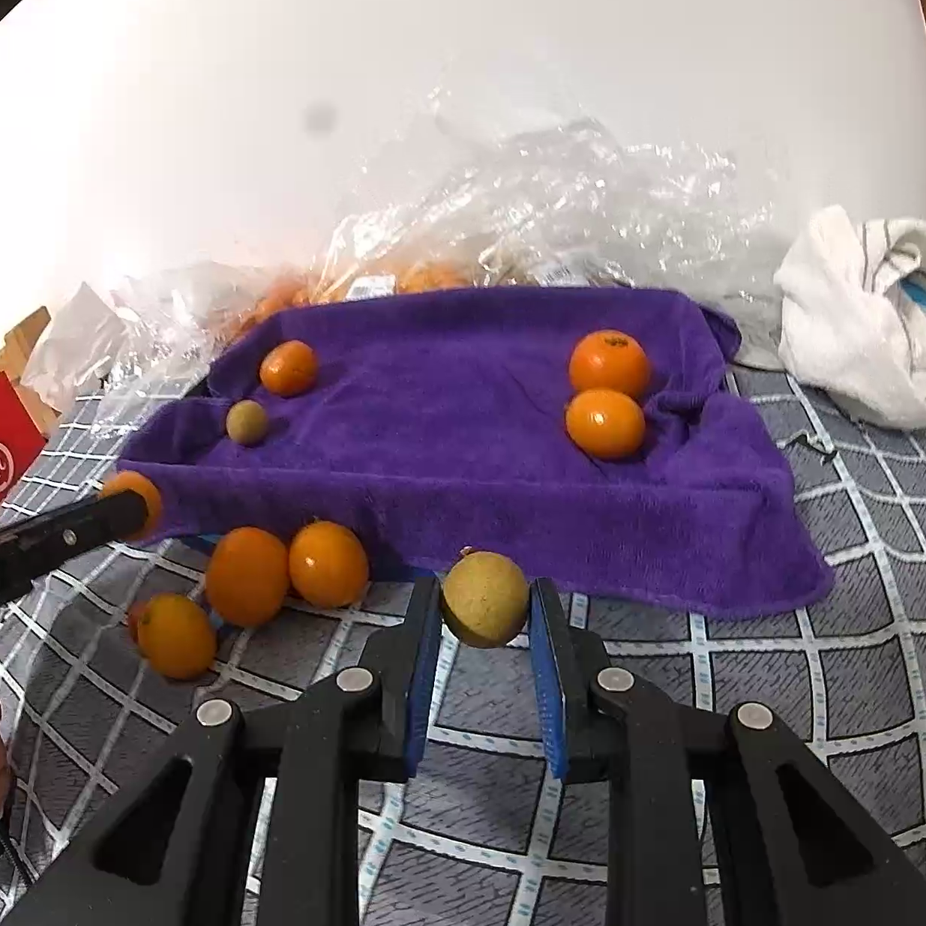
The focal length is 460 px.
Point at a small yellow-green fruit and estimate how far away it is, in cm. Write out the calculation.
Location: (484, 599)
Opposite edges: (485, 551), (485, 648)
Size in the image = 648 - 551 = 97 px
Real size ≈ 2.5 cm
Distance = focal length * real size / size in the image = 460 * 2.5 / 97 = 11.9 cm
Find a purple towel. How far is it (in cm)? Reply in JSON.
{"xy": [445, 445], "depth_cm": 23.4}
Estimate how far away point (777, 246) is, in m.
0.318
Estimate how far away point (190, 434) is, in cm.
25.9
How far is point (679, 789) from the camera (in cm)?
5.0
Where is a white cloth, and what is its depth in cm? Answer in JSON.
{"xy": [865, 318], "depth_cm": 18.1}
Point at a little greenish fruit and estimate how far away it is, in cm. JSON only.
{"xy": [247, 421], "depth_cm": 25.1}
